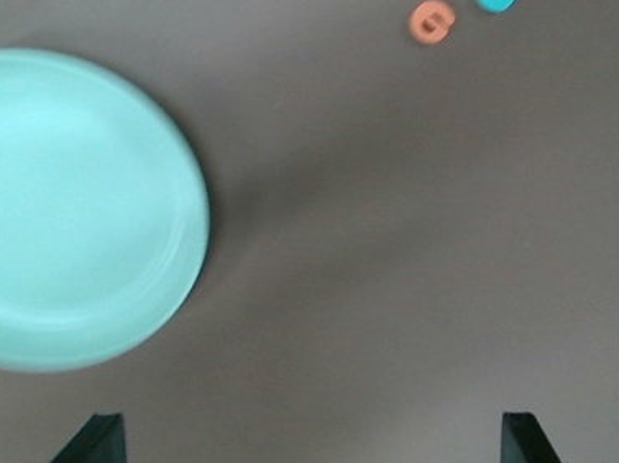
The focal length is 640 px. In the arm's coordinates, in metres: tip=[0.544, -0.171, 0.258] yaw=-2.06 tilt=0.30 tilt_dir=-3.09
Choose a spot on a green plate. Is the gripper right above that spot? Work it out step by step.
Green plate: at (23, 196)
Spot straight below the gripper: (274, 148)
Error right in the image ≈ -0.153 m
Error up in the image ≈ -0.018 m
Image right, in the arm's axes = (cos(yaw), sin(yaw)) = (cos(-2.06), sin(-2.06)) = (-0.470, -0.883)
Image up, in the arm's axes = (-sin(yaw), cos(yaw)) = (0.883, -0.470)
Move = error right · image right + error up · image up = -0.153 · (-0.470, -0.883) + (-0.018) · (0.883, -0.470) = (0.056, 0.144) m
Target = tip + move = (0.544, -0.171) + (0.056, 0.144) = (0.600, -0.027) m
Length of the move = √(0.056² + 0.144²) = 0.155 m
Lined up (within 0.02 m)? 0.155 ≥ 0.02, so no
